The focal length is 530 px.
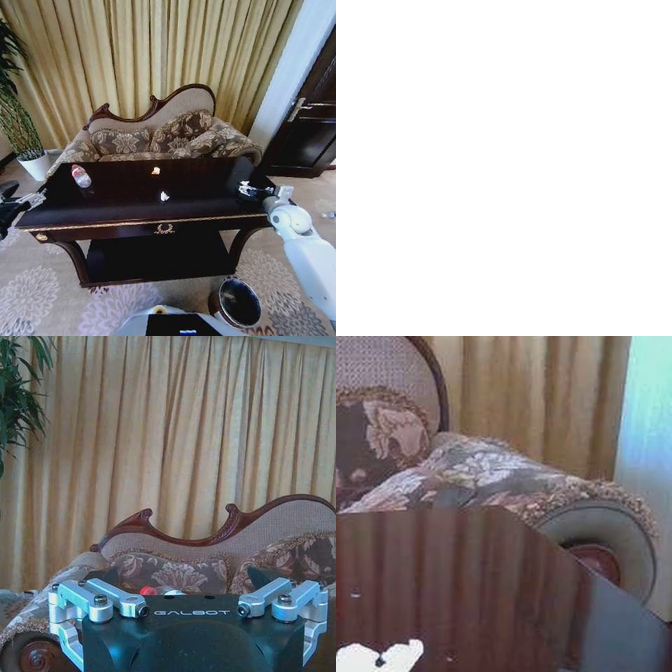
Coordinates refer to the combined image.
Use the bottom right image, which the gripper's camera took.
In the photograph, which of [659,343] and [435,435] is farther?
[659,343]

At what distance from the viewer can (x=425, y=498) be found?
105.4 cm

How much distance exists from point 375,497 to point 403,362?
0.569 meters

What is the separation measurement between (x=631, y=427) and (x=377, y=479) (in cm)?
106.4

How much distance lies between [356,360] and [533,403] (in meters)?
0.983

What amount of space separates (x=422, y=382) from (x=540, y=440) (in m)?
0.854

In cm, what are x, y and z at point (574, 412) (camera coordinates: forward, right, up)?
(249.1, 30.5, 40.2)

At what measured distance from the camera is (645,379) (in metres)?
1.958

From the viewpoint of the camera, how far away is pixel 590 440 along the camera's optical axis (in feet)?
8.353

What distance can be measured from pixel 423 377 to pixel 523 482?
0.732 metres

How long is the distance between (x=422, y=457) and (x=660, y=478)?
88.5 centimetres

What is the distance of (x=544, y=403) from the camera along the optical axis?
232.4 cm

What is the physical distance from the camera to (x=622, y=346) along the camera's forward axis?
2487mm

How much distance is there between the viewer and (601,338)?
2.431 m

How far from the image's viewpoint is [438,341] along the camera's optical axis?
2.146m

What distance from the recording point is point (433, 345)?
7.005 feet

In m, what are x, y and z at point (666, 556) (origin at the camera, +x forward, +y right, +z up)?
(1.831, 0.523, -0.177)

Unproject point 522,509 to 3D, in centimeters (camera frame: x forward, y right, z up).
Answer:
(89.7, 2.9, -1.0)

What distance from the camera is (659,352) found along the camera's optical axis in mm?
1890
